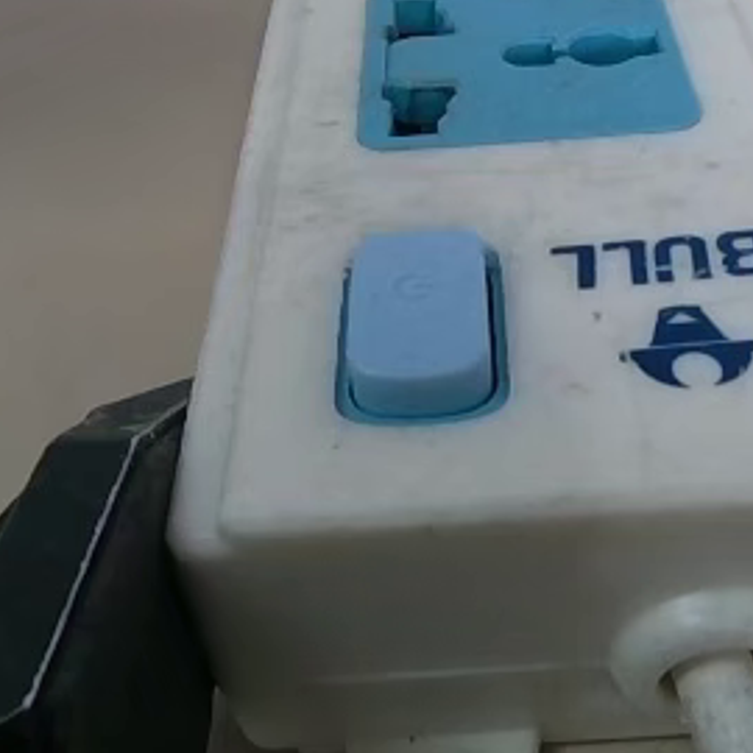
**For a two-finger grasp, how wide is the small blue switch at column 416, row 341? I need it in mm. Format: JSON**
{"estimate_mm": 10}

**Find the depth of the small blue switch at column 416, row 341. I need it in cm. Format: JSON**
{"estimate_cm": 7.7}

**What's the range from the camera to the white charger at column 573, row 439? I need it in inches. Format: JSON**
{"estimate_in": 2.9}

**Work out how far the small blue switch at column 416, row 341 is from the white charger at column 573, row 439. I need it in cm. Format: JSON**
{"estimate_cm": 1.3}

